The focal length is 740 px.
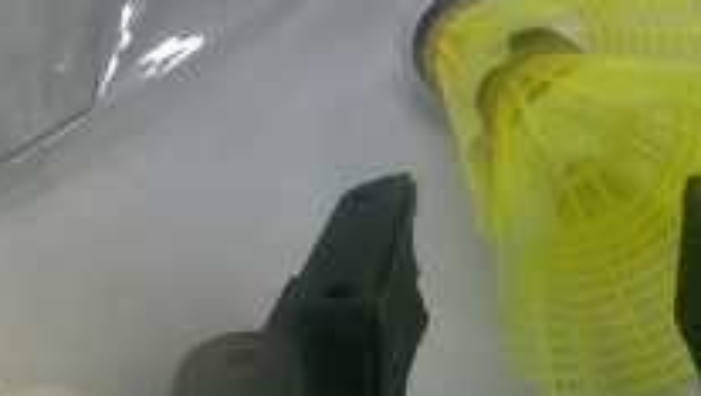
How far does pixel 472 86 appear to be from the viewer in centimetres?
14.3

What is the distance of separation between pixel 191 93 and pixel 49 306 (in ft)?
0.23

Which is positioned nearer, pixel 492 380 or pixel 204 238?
pixel 492 380

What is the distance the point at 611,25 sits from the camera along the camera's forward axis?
14.2 centimetres

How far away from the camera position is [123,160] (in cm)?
20.9

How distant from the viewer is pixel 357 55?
211 millimetres

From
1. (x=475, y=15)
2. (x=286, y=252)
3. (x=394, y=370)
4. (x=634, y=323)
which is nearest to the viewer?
(x=394, y=370)

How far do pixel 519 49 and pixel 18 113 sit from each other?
0.16 m

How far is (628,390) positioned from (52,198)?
0.504ft

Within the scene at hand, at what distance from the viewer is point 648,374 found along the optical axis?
0.13 m

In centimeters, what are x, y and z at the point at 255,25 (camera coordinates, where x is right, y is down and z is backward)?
(-2.8, -5.3, -23.3)

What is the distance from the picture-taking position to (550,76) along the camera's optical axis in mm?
128

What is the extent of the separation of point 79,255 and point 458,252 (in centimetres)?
9.3

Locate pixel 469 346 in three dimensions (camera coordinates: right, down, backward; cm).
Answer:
(2.4, 2.9, -14.4)

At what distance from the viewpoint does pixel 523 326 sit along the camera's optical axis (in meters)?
0.14

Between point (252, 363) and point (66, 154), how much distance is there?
0.16 m

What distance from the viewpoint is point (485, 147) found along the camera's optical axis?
0.437ft

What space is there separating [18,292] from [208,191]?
4.8 centimetres

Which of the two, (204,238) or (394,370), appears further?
(204,238)

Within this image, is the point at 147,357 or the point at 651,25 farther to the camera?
the point at 147,357

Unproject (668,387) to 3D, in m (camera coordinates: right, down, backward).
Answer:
(0.058, 0.035, -0.126)

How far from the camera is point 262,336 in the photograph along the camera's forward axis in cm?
7.5

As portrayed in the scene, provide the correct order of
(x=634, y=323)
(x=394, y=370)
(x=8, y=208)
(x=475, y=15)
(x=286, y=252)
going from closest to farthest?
1. (x=394, y=370)
2. (x=634, y=323)
3. (x=475, y=15)
4. (x=286, y=252)
5. (x=8, y=208)
